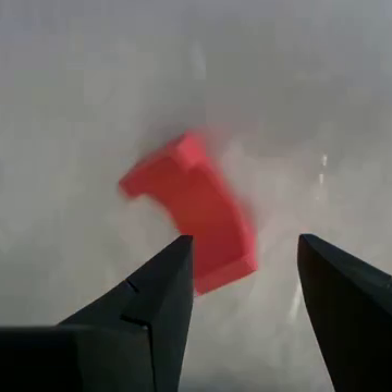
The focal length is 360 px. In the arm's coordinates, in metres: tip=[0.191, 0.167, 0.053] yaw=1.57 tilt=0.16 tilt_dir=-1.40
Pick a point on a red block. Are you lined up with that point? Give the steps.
Red block: pixel (192, 210)
Where the gripper would land: (264, 187)
Error right in the image ≈ -0.032 m
Error up in the image ≈ -0.010 m
Image right, in the arm's axes = (cos(yaw), sin(yaw)) = (cos(1.57), sin(1.57)) = (0.001, 1.000)
Image up, in the arm's axes = (-sin(yaw), cos(yaw)) = (-1.000, 0.001)
Move = error right × image right + error up × image up = -0.032 × (0.001, 1.000) + (-0.010) × (-1.000, 0.001) = (0.010, -0.032) m
New position = tip + move = (0.191, 0.167) + (0.010, -0.032) = (0.201, 0.135) m
Distance to move = √(0.010² + (-0.032)²) = 0.034 m
Lined up (within 0.02 m)? 0.034 ≥ 0.02, so no
